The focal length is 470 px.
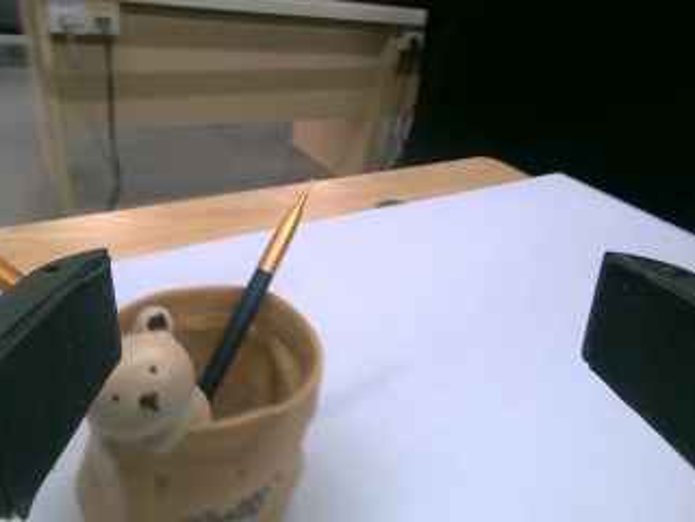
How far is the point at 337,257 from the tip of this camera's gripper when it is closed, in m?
0.243

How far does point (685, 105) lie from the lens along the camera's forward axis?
3.361 feet

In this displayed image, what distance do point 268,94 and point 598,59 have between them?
38.36 inches

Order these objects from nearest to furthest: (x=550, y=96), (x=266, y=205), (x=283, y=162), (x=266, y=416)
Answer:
(x=266, y=416) < (x=266, y=205) < (x=550, y=96) < (x=283, y=162)

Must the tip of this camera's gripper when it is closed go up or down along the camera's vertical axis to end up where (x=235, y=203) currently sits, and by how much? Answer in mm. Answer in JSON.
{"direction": "up", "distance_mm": 55}

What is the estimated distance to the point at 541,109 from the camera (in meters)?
1.277

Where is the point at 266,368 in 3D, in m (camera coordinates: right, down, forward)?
(-0.033, 0.043, 0.188)

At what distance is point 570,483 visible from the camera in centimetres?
23.2

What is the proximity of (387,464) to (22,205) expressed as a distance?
1.797m

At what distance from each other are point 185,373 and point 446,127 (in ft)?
4.898

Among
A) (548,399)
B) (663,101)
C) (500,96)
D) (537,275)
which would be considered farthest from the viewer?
(500,96)

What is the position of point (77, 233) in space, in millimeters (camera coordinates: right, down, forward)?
(-208, -21, 344)

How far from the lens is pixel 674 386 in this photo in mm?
80

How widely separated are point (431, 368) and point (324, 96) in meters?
1.616

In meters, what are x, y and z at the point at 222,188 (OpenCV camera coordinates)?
(-0.502, -0.291, 1.846)

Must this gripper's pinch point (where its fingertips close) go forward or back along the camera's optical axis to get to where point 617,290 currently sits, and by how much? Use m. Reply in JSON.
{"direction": "back", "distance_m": 0.021}

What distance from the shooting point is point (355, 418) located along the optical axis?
0.776 ft

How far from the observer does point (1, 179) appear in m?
1.665

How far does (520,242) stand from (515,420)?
212mm

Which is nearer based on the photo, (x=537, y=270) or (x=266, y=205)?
(x=537, y=270)

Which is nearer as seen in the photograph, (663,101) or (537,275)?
(537,275)

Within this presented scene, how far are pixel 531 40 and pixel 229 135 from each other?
1485 millimetres

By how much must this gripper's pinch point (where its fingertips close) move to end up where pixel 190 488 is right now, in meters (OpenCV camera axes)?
(-0.046, 0.066, 0.024)

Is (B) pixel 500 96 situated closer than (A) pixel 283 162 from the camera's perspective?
Yes

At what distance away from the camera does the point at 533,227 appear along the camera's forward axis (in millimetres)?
463

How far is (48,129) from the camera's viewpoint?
1.345 meters

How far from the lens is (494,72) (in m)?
1.357
